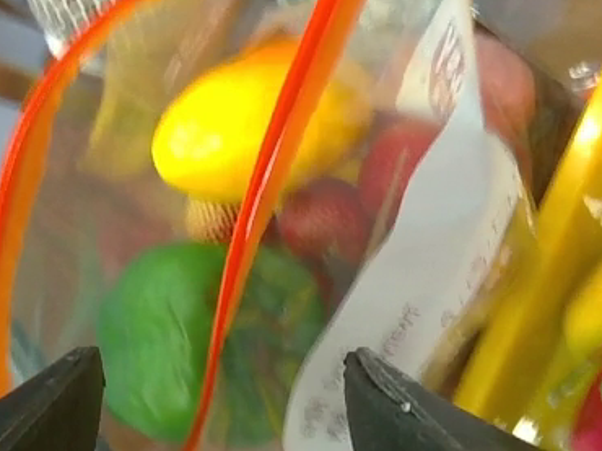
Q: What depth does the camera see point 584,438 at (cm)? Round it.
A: About 22 cm.
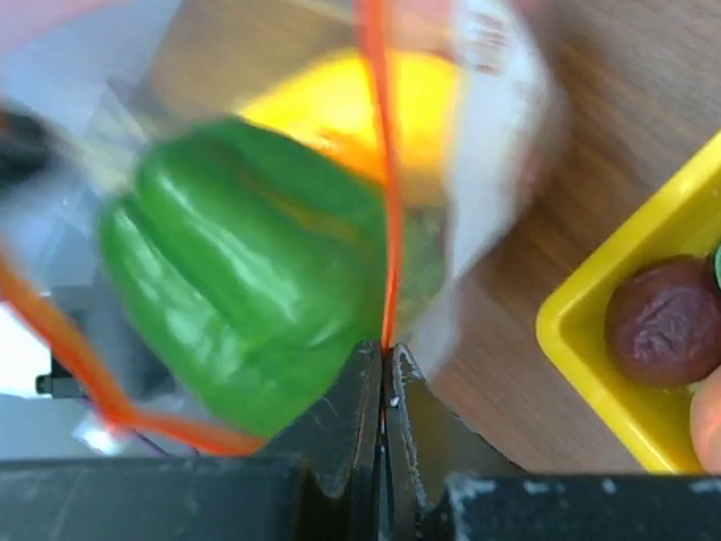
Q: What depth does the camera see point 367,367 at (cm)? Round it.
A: About 12 cm.
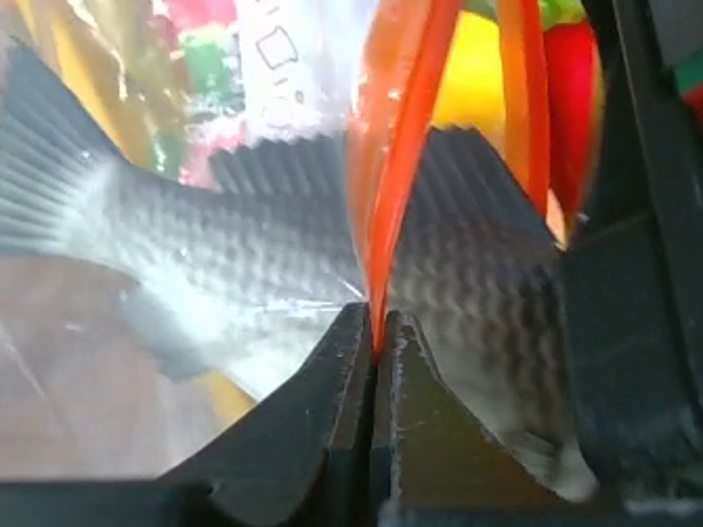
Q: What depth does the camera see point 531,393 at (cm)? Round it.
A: About 15 cm.
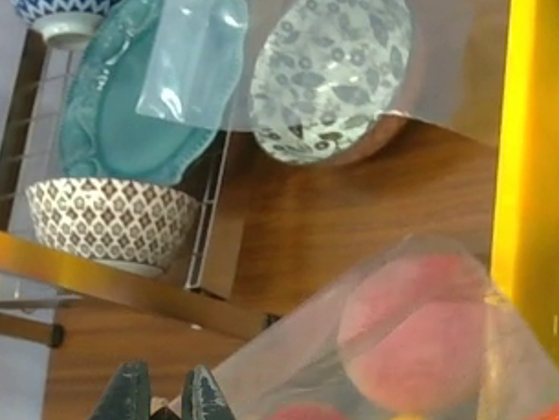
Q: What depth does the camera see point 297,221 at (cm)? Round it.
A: About 49 cm.
